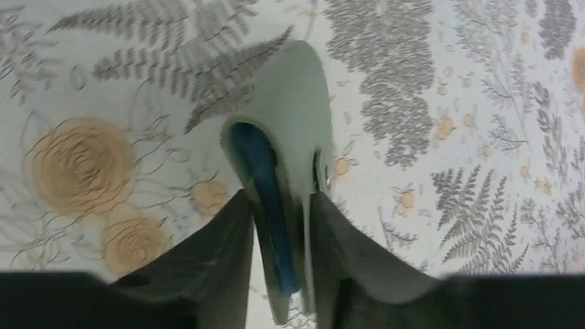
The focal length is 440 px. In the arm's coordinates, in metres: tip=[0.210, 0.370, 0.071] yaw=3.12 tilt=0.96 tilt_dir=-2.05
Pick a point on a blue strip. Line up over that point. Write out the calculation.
Blue strip: pixel (267, 192)
Where the gripper would land: (280, 200)
Error right in the picture ≈ -0.012 m
Error up in the picture ≈ 0.006 m
Picture right, in the arm's axes = (cos(yaw), sin(yaw)) = (cos(3.12), sin(3.12)) = (-1.000, 0.022)
Picture up, in the arm's axes = (-sin(yaw), cos(yaw)) = (-0.022, -1.000)
Move = error right × picture right + error up × picture up = -0.012 × (-1.000, 0.022) + 0.006 × (-0.022, -1.000) = (0.012, -0.006) m
New position = tip + move = (0.210, 0.370) + (0.012, -0.006) = (0.222, 0.364) m
Length of the move = √(0.012² + (-0.006)²) = 0.013 m
Already lined up (within 0.02 m)? 0.013 < 0.02, so yes
